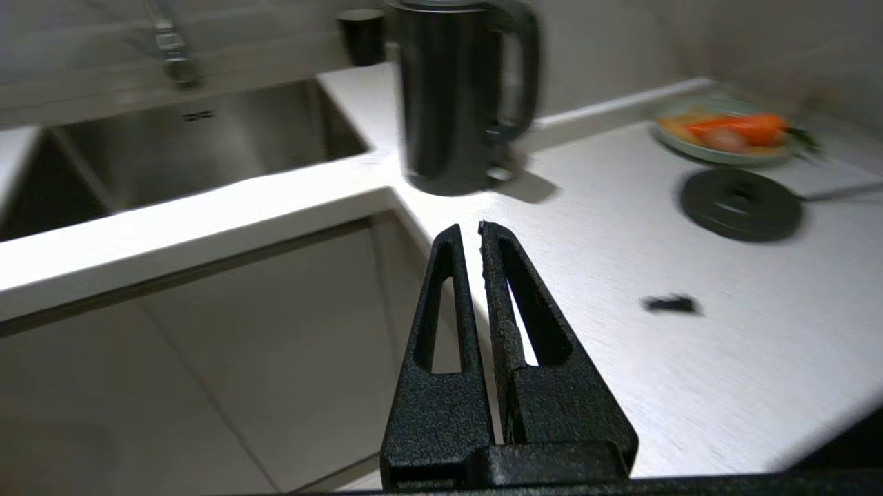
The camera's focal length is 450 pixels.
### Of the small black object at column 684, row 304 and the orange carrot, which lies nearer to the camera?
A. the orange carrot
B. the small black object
B

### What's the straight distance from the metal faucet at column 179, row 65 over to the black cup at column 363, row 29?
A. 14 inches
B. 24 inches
A

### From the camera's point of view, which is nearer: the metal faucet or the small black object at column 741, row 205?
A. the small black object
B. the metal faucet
A

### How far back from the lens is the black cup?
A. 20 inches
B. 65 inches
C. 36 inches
C

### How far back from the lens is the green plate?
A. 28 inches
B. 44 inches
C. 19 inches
A

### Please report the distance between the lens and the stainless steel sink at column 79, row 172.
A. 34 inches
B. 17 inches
A

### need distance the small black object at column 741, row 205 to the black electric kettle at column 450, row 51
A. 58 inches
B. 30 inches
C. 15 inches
C

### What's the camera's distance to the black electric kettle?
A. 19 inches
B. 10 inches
A

